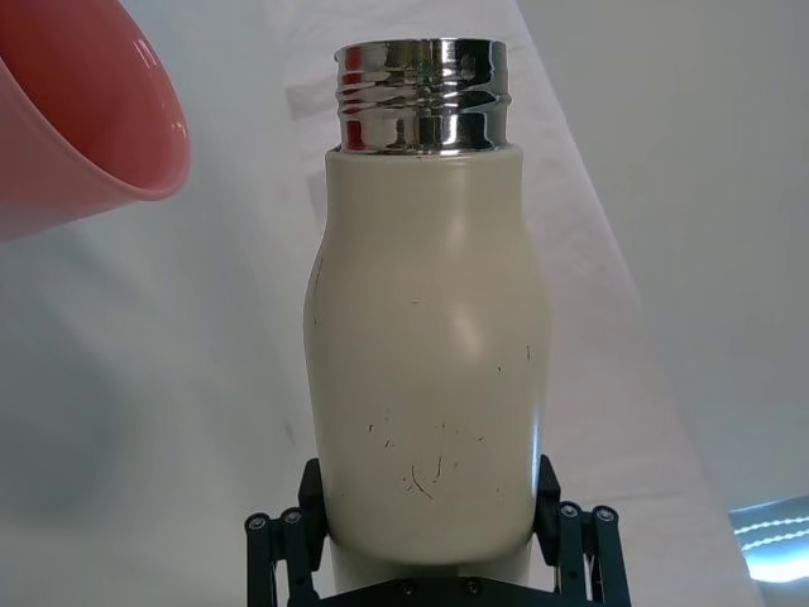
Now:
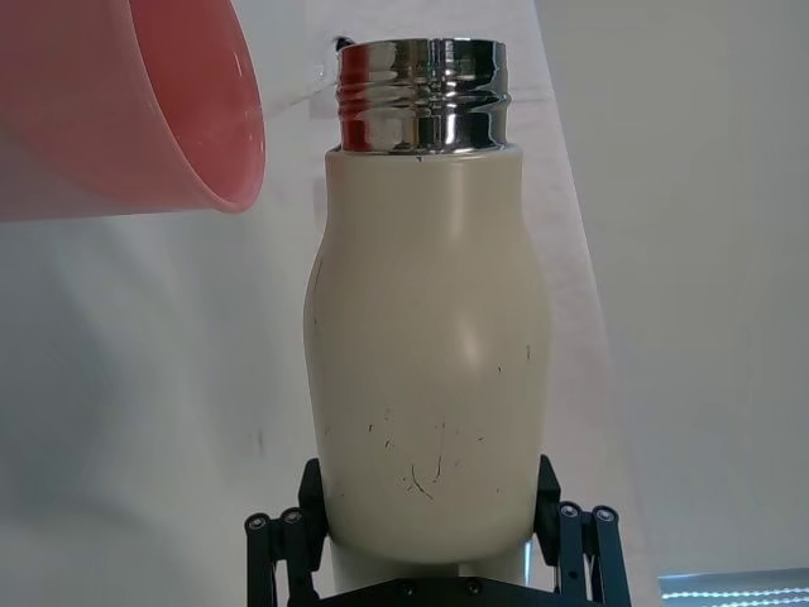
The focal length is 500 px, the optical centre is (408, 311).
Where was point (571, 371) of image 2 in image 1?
[600, 314]
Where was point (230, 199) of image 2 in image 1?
[152, 188]
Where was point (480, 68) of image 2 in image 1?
on the gripper
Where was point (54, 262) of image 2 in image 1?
[32, 284]
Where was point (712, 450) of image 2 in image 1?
[769, 372]
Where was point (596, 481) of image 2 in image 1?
[642, 421]
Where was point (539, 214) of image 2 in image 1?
[540, 162]
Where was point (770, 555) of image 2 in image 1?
out of view
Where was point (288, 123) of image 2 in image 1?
[271, 122]
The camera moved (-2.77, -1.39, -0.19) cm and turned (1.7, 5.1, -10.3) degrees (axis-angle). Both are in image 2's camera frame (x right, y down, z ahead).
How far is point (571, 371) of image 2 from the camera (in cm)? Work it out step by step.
Same point in image 1: (600, 314)
Lens distortion: small
With the camera's turn undone = (600, 314) rotated by (-1.7, -5.1, 10.3) degrees = (546, 358)
Parallax in x = 546 - 571 = -25 px
Pixels from centre = 546 - 408 = 138 px
Depth = (focal length · move right - pixels from centre · move ahead) / parallax = (500 · (-2.77) - 138 · (-0.19)) / (-25) = (-1385 - (-26.22)) / (-25) = -1358.78 / (-25) = 54.4 cm
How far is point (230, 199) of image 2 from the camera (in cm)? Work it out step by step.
Same point in image 1: (152, 188)
Lens distortion: small
With the camera's turn undone = (152, 188) rotated by (-1.7, -5.1, 10.3) degrees = (122, 148)
Parallax in x = 122 - 230 = -108 px
Pixels from centre = 122 - 408 = -286 px
Depth = (focal length · move right - pixels from centre · move ahead) / parallax = (500 · (-2.77) - (-286) · (-0.19)) / (-108) = (-1385 - 54.34) / (-108) = -1439.34 / (-108) = 13.3 cm
